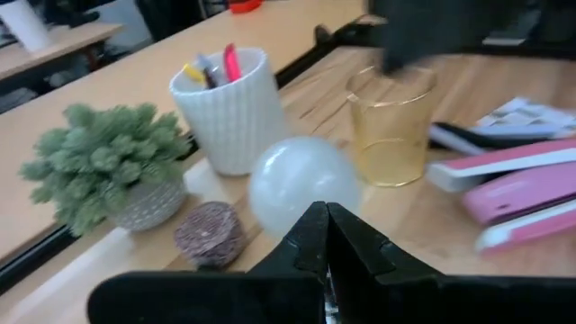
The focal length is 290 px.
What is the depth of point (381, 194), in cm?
30.4
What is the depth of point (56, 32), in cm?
210.3
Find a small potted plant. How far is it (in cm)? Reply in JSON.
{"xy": [103, 164], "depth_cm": 24.6}
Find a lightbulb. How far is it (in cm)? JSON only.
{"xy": [302, 184], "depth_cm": 14.4}
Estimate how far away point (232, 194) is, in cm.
35.2
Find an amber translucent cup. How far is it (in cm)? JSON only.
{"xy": [391, 126], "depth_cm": 27.0}
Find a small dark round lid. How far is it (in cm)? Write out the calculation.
Pixel: (209, 235)
Endpoints: (185, 257), (238, 215)
Span in pixels = sqrt((238 - 185)^2 + (257 - 215)^2) = 68 px
Real span: about 5.8 cm
Distance from the camera = focal length * real span / span in pixels = 290 * 5.8 / 68 = 24.7 cm
